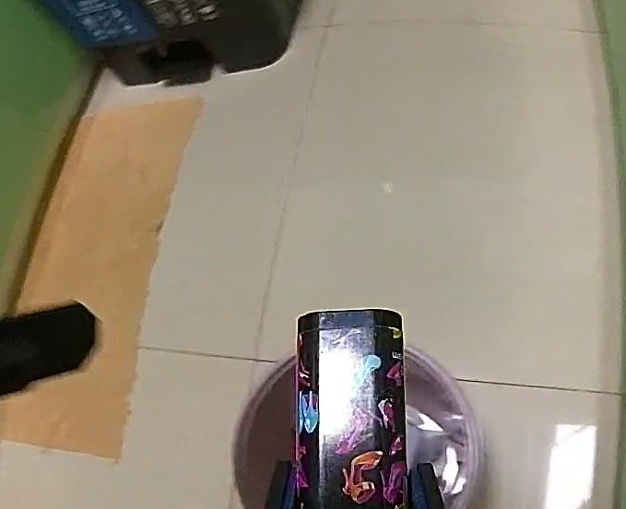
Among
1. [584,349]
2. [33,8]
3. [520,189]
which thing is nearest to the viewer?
[584,349]

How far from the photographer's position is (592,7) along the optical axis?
825 millimetres

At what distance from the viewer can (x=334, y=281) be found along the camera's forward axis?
0.736 m

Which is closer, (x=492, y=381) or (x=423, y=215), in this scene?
(x=492, y=381)

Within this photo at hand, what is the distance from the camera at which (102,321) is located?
817 mm

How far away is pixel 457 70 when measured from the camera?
831 mm

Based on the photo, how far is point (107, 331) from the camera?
807 millimetres

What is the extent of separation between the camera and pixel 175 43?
93.3 centimetres

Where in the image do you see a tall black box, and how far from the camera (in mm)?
(349, 503), 98 mm

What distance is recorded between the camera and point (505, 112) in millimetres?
776

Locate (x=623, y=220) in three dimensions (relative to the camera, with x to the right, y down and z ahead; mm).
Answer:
(393, -55, 647)

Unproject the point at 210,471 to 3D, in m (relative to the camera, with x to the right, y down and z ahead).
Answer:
(-0.134, 0.272, 0.676)

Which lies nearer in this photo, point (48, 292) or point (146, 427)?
point (146, 427)

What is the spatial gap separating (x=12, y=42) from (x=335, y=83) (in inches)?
21.90

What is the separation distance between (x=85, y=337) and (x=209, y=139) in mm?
803

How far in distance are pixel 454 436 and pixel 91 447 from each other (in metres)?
0.522

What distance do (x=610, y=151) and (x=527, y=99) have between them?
14.6 cm

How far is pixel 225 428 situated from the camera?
694mm
